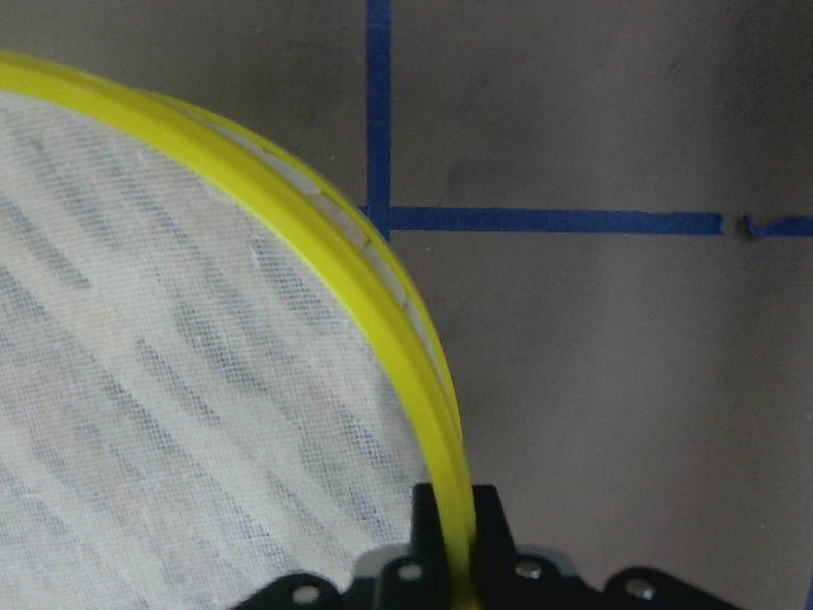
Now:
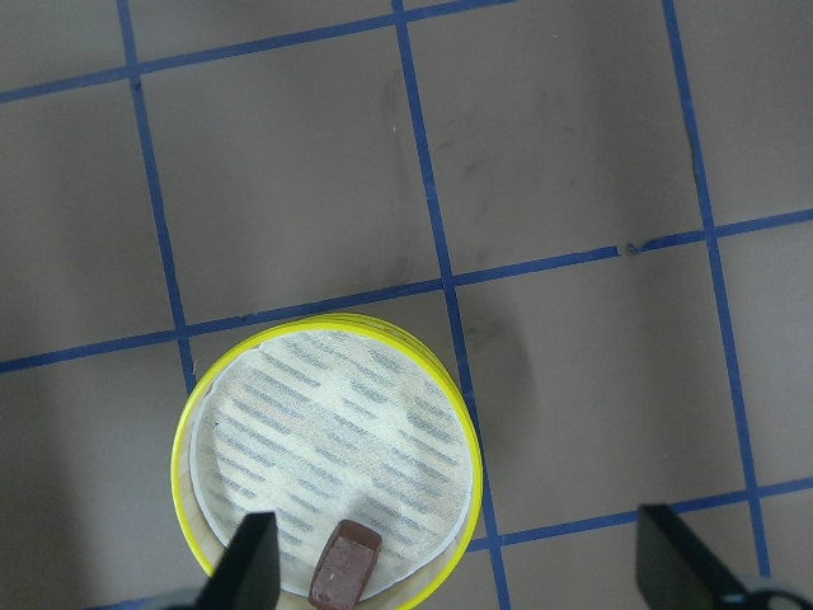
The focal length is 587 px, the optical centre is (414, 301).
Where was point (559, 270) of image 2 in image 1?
[602, 238]
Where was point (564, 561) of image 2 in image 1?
out of view
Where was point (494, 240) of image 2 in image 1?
[490, 151]
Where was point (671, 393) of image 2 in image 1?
[731, 493]
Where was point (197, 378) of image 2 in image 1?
out of view
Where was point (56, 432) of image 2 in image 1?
out of view
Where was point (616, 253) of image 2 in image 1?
[718, 229]
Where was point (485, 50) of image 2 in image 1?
out of view
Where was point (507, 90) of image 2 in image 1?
out of view
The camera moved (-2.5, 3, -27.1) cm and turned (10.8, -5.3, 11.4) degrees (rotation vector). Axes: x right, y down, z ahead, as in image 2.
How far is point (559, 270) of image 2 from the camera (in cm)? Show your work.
Same point in image 1: (602, 238)
Lens distortion: small
Without the rotation = (602, 238) rotated by (-10.8, 5.3, -11.4) degrees = (656, 306)
Shift in x = 656 − 559 = 97 px
Pixels from centre = 656 − 414 = 242 px
Depth = (focal length × move right − pixels from centre × move ahead) / shift = (587 × (-2.5) − 242 × (-27.1)) / 97 = (-1467.5 − (-6558.2)) / 97 = 5090.7 / 97 = 52.5 cm
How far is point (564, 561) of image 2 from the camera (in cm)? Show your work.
Same point in image 1: out of view, so can't triangulate
Depth ≈ 53.5 cm
